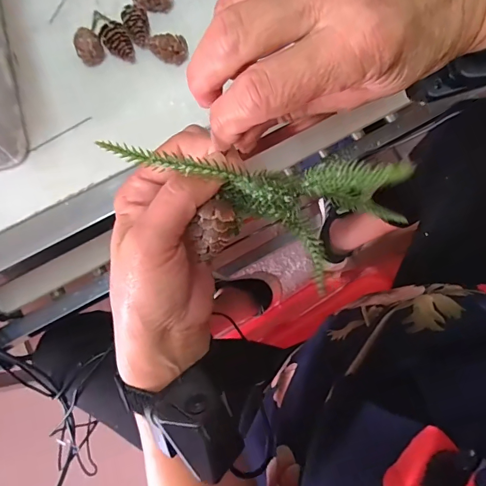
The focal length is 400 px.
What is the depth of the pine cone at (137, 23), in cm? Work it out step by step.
Edges: (131, 4), (141, 47)
Physical size ≈ 3.9 cm
Apparent size = sqrt((141 - 131)^2 + (47 - 4)^2) = 44 px
Depth = focal length * physical size / apparent size = 400 * 3.9 / 44 = 35.5 cm
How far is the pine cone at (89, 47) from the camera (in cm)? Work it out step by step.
Edges: (79, 27), (96, 66)
Physical size ≈ 3.7 cm
Apparent size = sqrt((96 - 79)^2 + (66 - 27)^2) = 43 px
Depth = focal length * physical size / apparent size = 400 * 3.7 / 43 = 34.4 cm
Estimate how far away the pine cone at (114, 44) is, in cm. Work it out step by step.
Edges: (107, 22), (131, 63)
Physical size ≈ 4.1 cm
Apparent size = sqrt((131 - 107)^2 + (63 - 22)^2) = 48 px
Depth = focal length * physical size / apparent size = 400 * 4.1 / 48 = 34.2 cm
